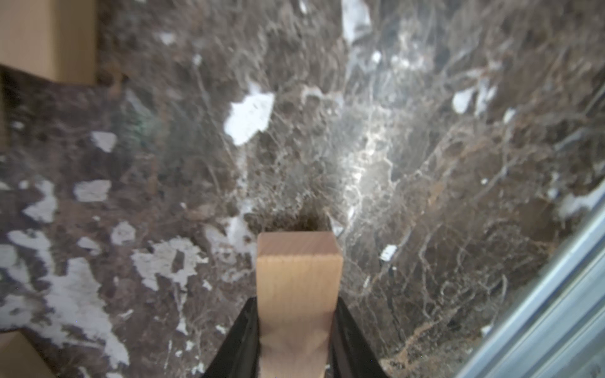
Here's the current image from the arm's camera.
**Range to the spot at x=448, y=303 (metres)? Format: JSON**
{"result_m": 0.11}

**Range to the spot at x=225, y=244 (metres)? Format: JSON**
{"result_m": 0.09}

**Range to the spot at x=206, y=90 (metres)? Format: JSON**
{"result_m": 0.07}

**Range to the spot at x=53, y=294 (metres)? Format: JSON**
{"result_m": 0.10}

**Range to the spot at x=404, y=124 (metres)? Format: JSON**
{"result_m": 0.08}

